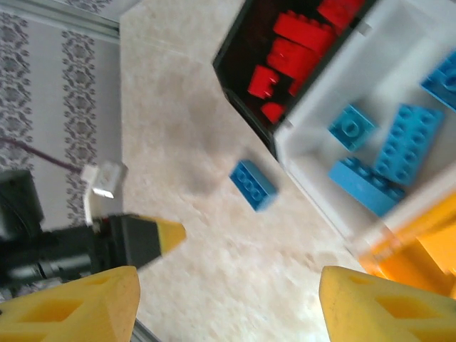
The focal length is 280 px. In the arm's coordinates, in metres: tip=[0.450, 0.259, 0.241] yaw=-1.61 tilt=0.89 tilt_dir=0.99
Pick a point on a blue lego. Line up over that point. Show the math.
Blue lego: at (372, 190)
Going straight down, the gripper lands at: (383, 218)
Error right in the image ~ -0.022 m
Error up in the image ~ 0.015 m
Image right, in the arm's axes = (cos(yaw), sin(yaw)) = (cos(-1.61), sin(-1.61)) = (-0.039, -0.999)
Image up, in the arm's axes = (-sin(yaw), cos(yaw)) = (0.999, -0.039)
Move = error right * image right + error up * image up = -0.022 * (-0.039, -0.999) + 0.015 * (0.999, -0.039) = (0.016, 0.021) m
Target = tip + move = (0.450, 0.259) + (0.016, 0.021) = (0.466, 0.280) m
Length of the move = sqrt(0.016**2 + 0.021**2) = 0.026 m
Already lined up (within 0.02 m)? 0.026 >= 0.02, so no
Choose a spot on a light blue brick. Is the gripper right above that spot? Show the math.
Light blue brick: at (415, 126)
Going straight down, the gripper lands at: (383, 218)
Error right in the image ~ 0.006 m
Error up in the image ~ 0.068 m
Image right, in the arm's axes = (cos(yaw), sin(yaw)) = (cos(-1.61), sin(-1.61)) = (-0.039, -0.999)
Image up, in the arm's axes = (-sin(yaw), cos(yaw)) = (0.999, -0.039)
Move = error right * image right + error up * image up = 0.006 * (-0.039, -0.999) + 0.068 * (0.999, -0.039) = (0.068, -0.009) m
Target = tip + move = (0.450, 0.259) + (0.068, -0.009) = (0.518, 0.250) m
Length of the move = sqrt(0.068**2 + (-0.009)**2) = 0.069 m
Lined up (within 0.02 m)? 0.069 >= 0.02, so no
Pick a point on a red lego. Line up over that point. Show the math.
Red lego: at (265, 78)
Going straight down, the gripper lands at: (383, 218)
Error right in the image ~ -0.137 m
Error up in the image ~ 0.136 m
Image right, in the arm's axes = (cos(yaw), sin(yaw)) = (cos(-1.61), sin(-1.61)) = (-0.039, -0.999)
Image up, in the arm's axes = (-sin(yaw), cos(yaw)) = (0.999, -0.039)
Move = error right * image right + error up * image up = -0.137 * (-0.039, -0.999) + 0.136 * (0.999, -0.039) = (0.141, 0.132) m
Target = tip + move = (0.450, 0.259) + (0.141, 0.132) = (0.591, 0.391) m
Length of the move = sqrt(0.141**2 + 0.132**2) = 0.193 m
Already lined up (within 0.02 m)? 0.193 >= 0.02, so no
